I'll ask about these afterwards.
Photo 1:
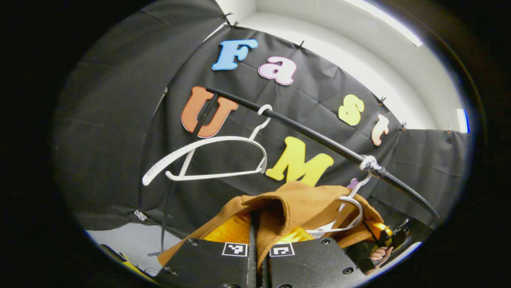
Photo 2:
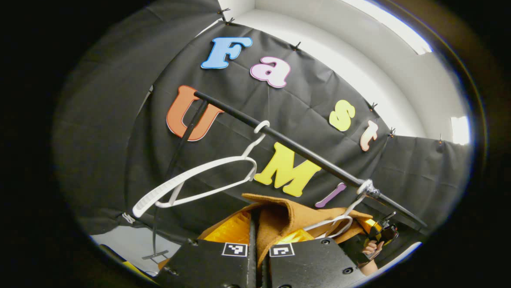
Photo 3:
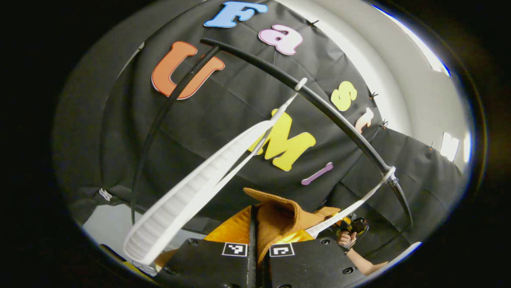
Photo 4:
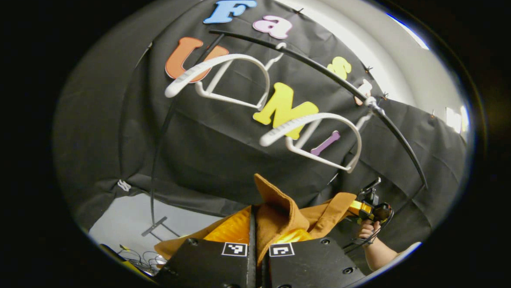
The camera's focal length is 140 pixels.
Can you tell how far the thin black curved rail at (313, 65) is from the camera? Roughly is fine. ~8 inches
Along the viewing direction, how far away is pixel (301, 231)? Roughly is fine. ~3 inches
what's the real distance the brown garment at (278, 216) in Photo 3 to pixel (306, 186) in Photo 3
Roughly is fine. ~35 inches
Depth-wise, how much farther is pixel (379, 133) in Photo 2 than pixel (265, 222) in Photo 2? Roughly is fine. ~26 inches
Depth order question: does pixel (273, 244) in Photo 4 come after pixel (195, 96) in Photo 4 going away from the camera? no
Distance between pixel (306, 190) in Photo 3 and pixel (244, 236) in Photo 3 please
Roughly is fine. ~37 inches
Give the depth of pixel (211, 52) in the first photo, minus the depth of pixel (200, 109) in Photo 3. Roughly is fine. 5 inches
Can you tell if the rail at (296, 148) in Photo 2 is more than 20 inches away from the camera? no
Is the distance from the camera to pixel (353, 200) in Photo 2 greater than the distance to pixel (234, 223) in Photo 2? yes
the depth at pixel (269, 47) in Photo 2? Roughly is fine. ~27 inches
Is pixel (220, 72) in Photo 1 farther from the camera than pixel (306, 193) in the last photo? no
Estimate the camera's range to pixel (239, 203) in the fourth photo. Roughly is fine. ~43 inches
